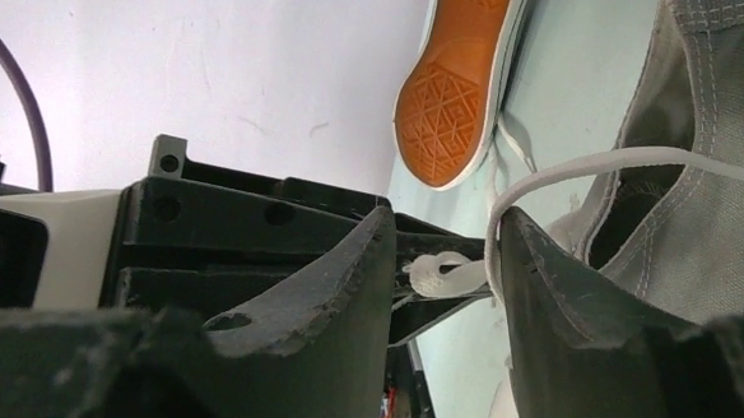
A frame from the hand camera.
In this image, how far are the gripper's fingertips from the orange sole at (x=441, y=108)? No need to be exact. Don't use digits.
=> Twenty-nine centimetres.
